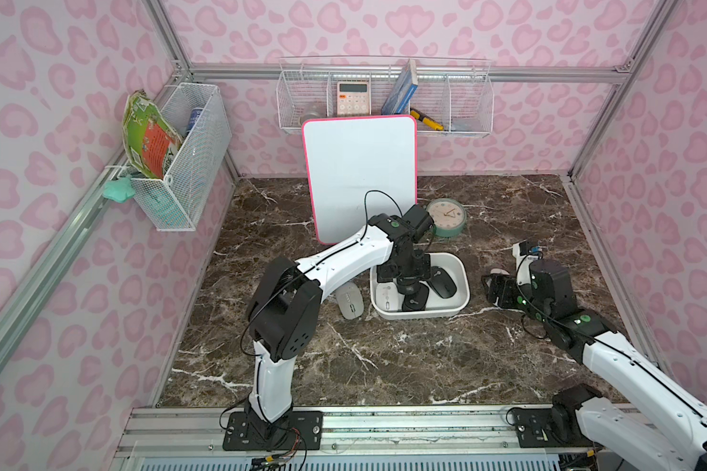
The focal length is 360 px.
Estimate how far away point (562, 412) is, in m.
0.660
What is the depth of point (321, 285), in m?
0.510
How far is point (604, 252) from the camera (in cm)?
106.6
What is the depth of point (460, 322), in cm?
90.0
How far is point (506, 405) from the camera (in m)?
0.786
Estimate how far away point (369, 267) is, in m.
0.616
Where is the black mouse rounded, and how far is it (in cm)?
(440, 282), 94.8 cm
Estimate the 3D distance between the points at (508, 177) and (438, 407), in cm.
76.8
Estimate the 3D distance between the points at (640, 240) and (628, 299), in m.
0.167
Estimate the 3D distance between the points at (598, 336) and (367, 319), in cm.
52.2
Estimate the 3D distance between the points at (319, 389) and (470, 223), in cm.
62.3
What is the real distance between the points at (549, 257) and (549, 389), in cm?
35.8
